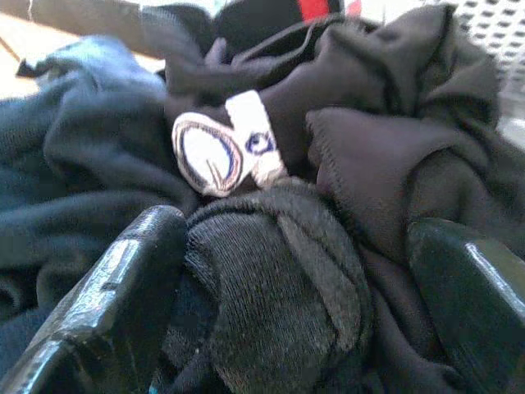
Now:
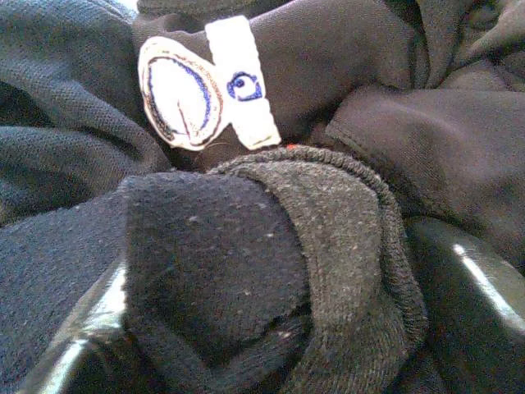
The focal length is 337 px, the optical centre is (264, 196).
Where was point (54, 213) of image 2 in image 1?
hidden
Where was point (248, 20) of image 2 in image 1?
[258, 93]
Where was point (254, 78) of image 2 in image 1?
[267, 135]
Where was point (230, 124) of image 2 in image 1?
[249, 172]
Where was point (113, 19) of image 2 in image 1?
[147, 99]
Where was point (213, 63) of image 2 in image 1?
[233, 128]
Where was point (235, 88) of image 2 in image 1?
[251, 145]
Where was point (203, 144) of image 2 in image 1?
[228, 190]
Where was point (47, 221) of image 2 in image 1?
hidden
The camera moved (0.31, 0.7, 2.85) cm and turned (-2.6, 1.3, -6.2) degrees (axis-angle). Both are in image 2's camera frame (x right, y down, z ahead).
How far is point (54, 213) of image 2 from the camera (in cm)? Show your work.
Match in image 1: hidden, so can't triangulate
Estimated depth ≈ 9.6 cm
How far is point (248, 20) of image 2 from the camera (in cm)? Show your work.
Match in image 1: (258, 93)
Lens distortion: small
With the camera's turn undone = (258, 93) rotated by (2.6, -1.3, 6.2) degrees = (262, 76)
Shift in y = 76 − 20 = 56 px
Pixels from centre = 76 − 196 = -120 px
Depth = (focal length × move down − pixels from centre × move ahead) ÷ shift = (337 × 0.7 − (-120) × 2.85) ÷ 56 = (235.9 − (-342)) ÷ 56 = 577.9 ÷ 56 = 10.3 cm
